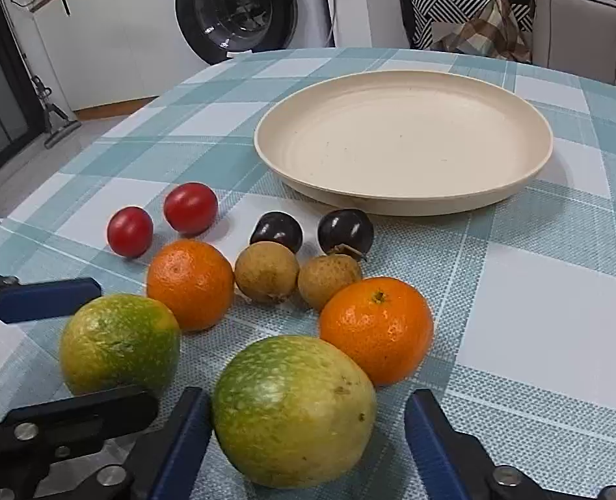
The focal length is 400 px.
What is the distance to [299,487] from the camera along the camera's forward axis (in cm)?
9.6

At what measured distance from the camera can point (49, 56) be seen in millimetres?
1831

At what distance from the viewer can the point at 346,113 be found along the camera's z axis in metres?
0.308

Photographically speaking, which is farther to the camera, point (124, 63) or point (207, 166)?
point (124, 63)

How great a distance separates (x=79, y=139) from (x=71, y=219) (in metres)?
2.047

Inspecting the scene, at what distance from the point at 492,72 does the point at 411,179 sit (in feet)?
0.830

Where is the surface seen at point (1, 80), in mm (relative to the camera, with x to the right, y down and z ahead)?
(-1736, -1052, 1641)

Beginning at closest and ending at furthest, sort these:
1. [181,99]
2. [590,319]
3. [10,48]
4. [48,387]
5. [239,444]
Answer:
1. [239,444]
2. [590,319]
3. [48,387]
4. [181,99]
5. [10,48]

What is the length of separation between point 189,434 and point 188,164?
0.252 metres

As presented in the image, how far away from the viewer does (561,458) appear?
105mm

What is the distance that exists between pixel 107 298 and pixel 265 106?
283 millimetres

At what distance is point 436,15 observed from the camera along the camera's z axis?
53.46 inches

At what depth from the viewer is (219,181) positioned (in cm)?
27.4

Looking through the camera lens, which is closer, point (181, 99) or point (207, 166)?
point (207, 166)

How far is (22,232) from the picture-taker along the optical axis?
0.975 ft

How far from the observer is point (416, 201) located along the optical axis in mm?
178

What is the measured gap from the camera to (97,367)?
0.394ft

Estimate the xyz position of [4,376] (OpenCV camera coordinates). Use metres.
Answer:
(-0.179, 0.068, 0.175)

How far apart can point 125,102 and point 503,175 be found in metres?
2.113

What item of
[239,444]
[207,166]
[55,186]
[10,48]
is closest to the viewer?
[239,444]

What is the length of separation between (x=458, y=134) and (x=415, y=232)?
0.110 metres

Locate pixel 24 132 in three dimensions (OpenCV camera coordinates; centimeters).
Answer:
(-168.1, -76.8, 188.1)

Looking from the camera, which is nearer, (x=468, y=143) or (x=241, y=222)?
(x=241, y=222)
